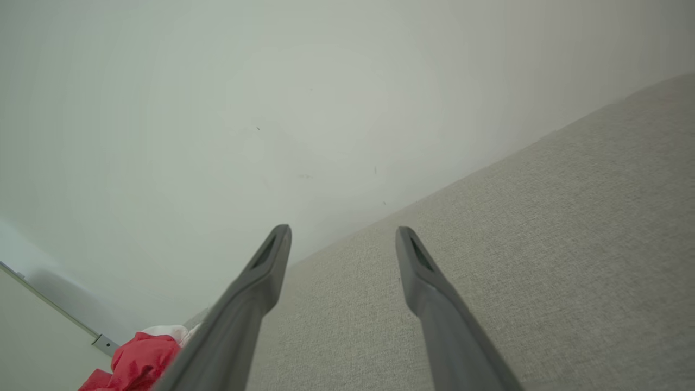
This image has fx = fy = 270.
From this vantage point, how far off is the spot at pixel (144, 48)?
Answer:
57.5 centimetres
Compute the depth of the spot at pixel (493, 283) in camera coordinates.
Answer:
21.9 centimetres
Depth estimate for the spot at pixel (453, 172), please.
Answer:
63.5 centimetres
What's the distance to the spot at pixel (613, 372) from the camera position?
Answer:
13.6 centimetres
